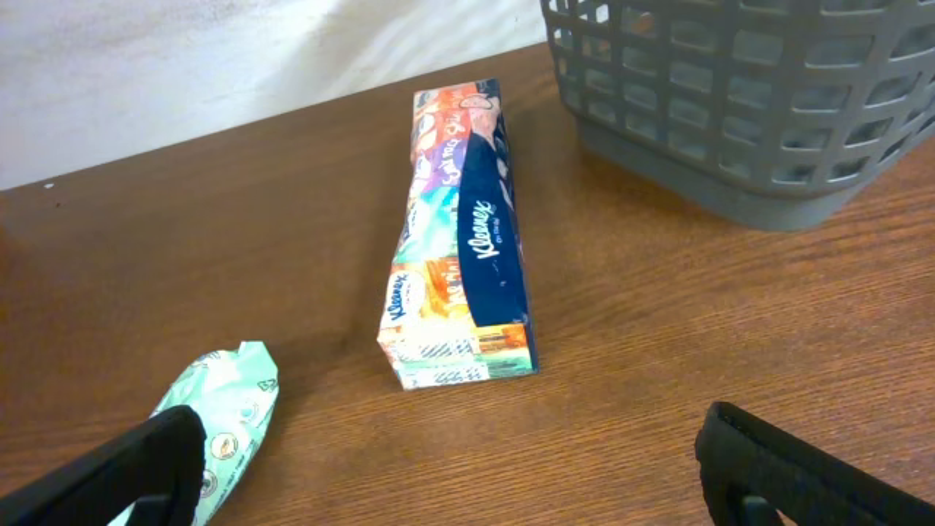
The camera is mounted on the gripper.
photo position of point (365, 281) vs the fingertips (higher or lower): higher
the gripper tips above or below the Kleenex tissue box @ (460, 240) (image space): below
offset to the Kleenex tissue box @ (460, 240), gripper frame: 0.4 cm to the left, 2.9 cm down, 16.6 cm forward
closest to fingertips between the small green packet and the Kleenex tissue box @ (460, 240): the small green packet
